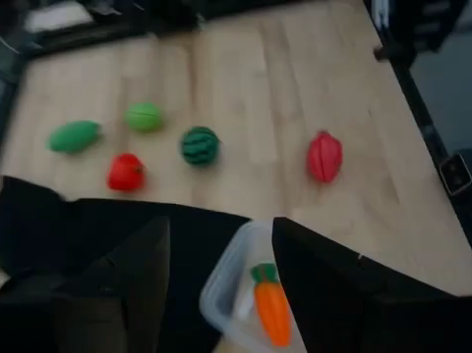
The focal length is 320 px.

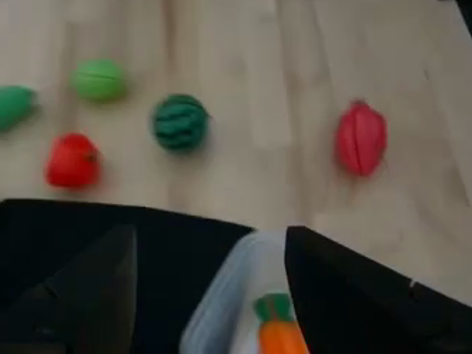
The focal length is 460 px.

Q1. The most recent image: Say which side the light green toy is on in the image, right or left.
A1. left

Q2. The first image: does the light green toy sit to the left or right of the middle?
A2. left

